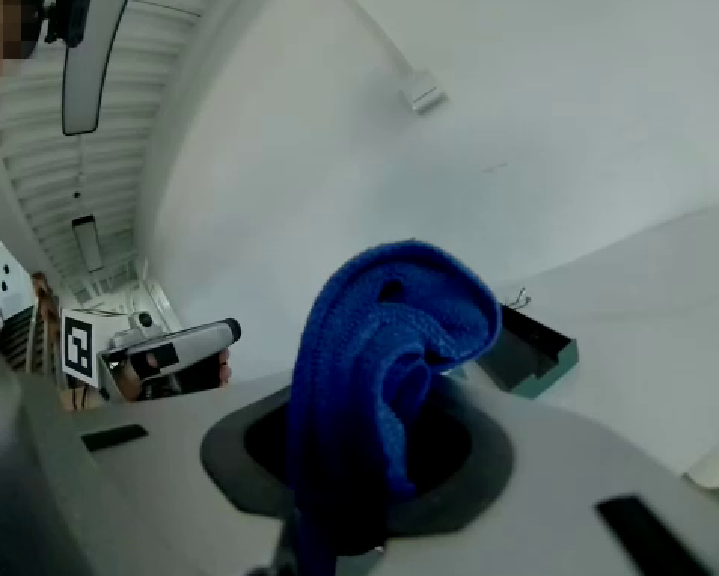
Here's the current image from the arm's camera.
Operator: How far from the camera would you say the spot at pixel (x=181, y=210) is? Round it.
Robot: ~47 in
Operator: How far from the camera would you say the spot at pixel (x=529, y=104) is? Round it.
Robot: ~14 in
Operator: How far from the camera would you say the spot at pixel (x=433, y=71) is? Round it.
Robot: ~16 in
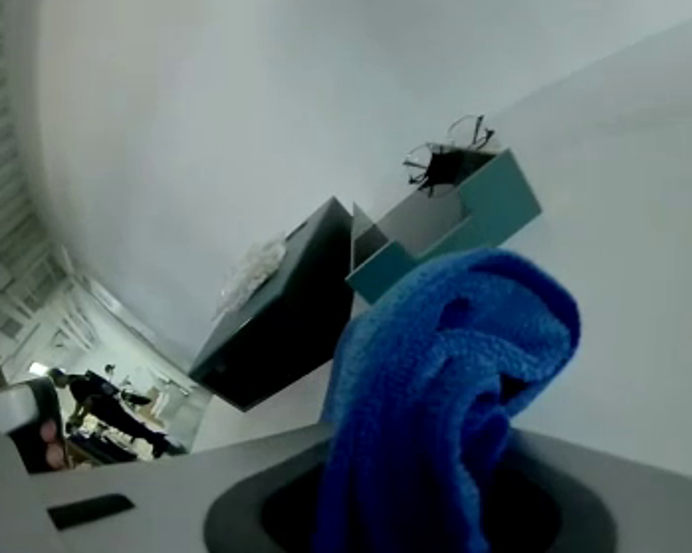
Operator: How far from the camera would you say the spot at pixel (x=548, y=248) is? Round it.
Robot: ~6 in
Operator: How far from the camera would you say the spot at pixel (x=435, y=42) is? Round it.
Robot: ~14 in
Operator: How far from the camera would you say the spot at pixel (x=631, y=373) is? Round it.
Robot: ~3 in
